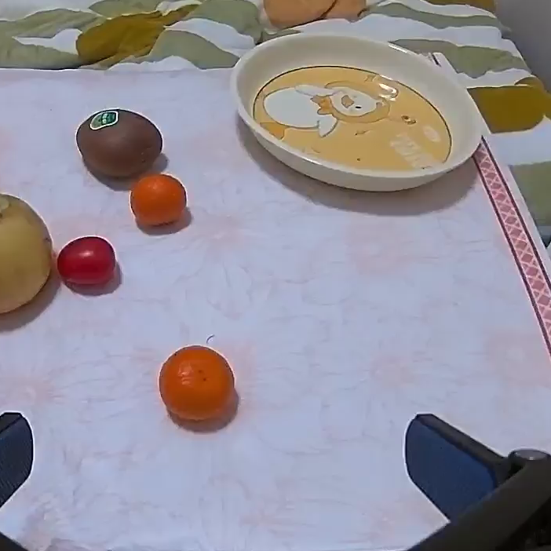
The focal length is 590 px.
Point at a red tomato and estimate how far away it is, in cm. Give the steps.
Pixel: (86, 263)
Edge pixels: (57, 260), (115, 260)
Span in the image = 115 - 57 = 58 px
Actual span ≈ 3.5 cm
Depth = focal length · actual span / span in the image = 590 · 3.5 / 58 = 35.6 cm
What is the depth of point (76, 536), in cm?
25.4
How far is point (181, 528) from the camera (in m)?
0.26
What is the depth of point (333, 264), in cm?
36.3
